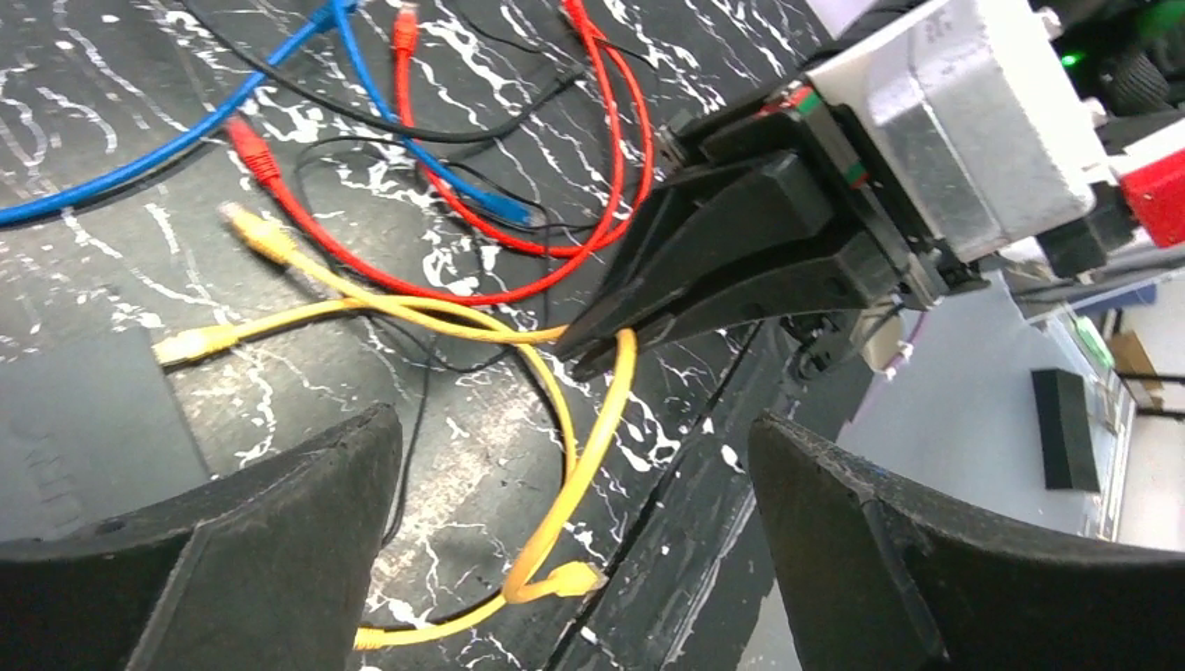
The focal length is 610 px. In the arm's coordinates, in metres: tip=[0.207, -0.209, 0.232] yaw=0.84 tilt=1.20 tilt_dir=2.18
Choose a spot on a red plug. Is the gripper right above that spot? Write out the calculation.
Red plug: pixel (253, 150)
Where the gripper would land: (375, 462)
Error right in the image ≈ -0.081 m
Error up in the image ≈ 0.161 m
Image right, in the arm's axes = (cos(yaw), sin(yaw)) = (cos(0.84), sin(0.84)) = (0.667, 0.745)
Image up, in the arm's axes = (-sin(yaw), cos(yaw)) = (-0.745, 0.667)
Move = error right × image right + error up × image up = -0.081 × (0.667, 0.745) + 0.161 × (-0.745, 0.667) = (-0.174, 0.047) m
New position = tip + move = (0.207, -0.209) + (-0.174, 0.047) = (0.033, -0.162) m
Length of the move = √((-0.174)² + 0.047²) = 0.180 m
Lined up (within 0.02 m)? 0.180 ≥ 0.02, so no
